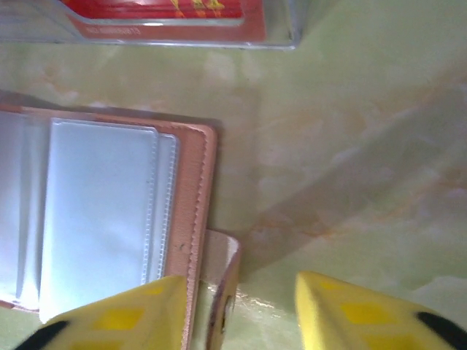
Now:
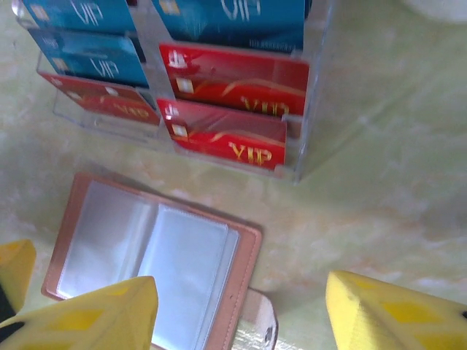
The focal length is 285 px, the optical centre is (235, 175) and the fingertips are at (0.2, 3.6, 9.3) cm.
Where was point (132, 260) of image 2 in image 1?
[33, 216]
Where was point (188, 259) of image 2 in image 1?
[110, 200]
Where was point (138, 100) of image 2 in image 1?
out of view
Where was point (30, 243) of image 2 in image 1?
out of view
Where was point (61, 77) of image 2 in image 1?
out of view
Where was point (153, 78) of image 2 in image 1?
out of view
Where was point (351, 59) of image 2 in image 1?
out of view
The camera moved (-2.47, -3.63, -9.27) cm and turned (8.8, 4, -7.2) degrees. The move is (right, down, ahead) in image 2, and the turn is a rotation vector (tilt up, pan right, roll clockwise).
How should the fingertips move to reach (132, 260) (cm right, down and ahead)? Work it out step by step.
Same point in image 1: (33, 216)
Lens distortion: small
Corrected for the turn = (33, 216) rotated by (-8.8, -4, 7.2) degrees = (-12, 236)
Parallax in x = -12 - 132 = -144 px
Pixels from centre = -12 - 235 = -247 px
Depth = (focal length * move right - pixels from centre * move ahead) / parallax = (285 * (-2.47) - (-247) * (-9.27)) / (-144) = (-703.95 - 2289.69) / (-144) = -2993.64 / (-144) = 20.8 cm
Right of the camera = (x - centre x) * depth / focal length = (132 - 235) * 20.8 / 285 = -7.5 cm
Down from the camera = (y - centre y) * depth / focal length = (260 - 175) * 20.8 / 285 = 6.2 cm
From the fingertips = (right, down, depth) - fingertips = (-7.5, 6.2, 20.8) - (0.2, 3.6, 9.3) = (-7.7, 2.6, 11.5) cm
Between the fingers? no
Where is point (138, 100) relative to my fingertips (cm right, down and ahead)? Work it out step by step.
Same point in image 1: out of view, so can't triangulate
Estimated depth: about 19.3 cm
Right of the camera = (x - centre x) * depth / focal length = (138 - 235) * 19.3 / 285 = -6.6 cm
Down from the camera = (y - centre y) * depth / focal length = (100 - 175) * 19.3 / 285 = -5.1 cm
From the fingertips = (right, down, depth) - fingertips = (-6.6, -5.1, 19.3) - (0.2, 3.6, 9.3) = (-6.8, -8.7, 10.0) cm
Between the fingers? no
